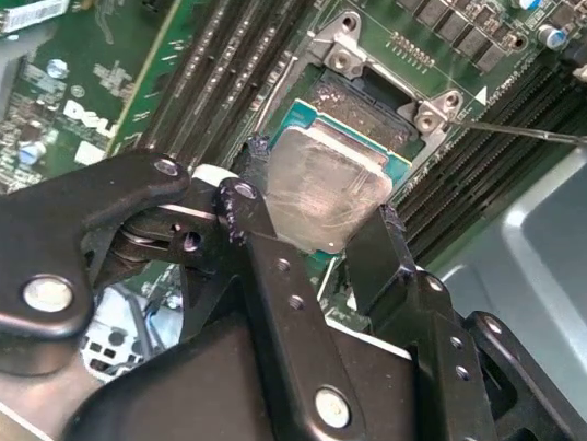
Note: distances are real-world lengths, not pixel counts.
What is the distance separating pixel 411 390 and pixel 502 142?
14.9cm

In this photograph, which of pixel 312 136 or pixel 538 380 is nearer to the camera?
pixel 538 380

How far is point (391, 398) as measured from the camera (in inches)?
3.07

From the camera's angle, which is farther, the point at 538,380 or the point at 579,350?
the point at 579,350

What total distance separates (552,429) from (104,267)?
0.099 m

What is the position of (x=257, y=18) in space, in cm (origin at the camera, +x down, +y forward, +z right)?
(-7.9, 16.9, -1.4)

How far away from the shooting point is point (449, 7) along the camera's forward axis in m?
0.164

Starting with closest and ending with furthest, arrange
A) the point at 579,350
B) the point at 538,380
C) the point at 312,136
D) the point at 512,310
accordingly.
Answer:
the point at 538,380 < the point at 312,136 < the point at 579,350 < the point at 512,310

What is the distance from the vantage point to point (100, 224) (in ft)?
0.255

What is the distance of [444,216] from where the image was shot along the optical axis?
0.220m

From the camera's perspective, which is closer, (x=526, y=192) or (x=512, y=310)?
(x=512, y=310)

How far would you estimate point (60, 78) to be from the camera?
0.185 metres

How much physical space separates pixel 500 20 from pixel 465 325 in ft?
0.410

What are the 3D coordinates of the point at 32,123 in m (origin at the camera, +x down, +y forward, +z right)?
(-0.045, 0.196, -0.120)

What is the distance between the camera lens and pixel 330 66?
6.85 inches

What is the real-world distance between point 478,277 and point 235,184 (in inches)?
6.02

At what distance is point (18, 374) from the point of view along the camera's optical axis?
5.7cm

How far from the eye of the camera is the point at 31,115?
0.193 m

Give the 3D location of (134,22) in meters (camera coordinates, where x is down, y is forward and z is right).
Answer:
(-0.079, 0.172, -0.064)

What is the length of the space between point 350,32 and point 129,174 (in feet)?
0.384

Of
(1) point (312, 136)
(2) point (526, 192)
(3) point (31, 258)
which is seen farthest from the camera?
(2) point (526, 192)

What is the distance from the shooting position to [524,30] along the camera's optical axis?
17.1 centimetres

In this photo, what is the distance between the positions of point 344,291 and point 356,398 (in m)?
0.171
